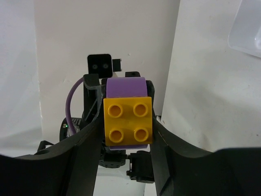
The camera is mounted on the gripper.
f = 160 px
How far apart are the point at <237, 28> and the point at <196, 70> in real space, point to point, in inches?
About 7.6 in.
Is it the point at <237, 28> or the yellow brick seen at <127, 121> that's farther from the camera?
The point at <237, 28> is further away.
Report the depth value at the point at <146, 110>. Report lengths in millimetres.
Roughly 113 mm from the viewpoint.
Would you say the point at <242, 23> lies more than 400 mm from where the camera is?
No.
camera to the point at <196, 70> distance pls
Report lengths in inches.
Depth: 16.3 in.
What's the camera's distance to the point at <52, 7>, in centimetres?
Depth: 60.7 cm.
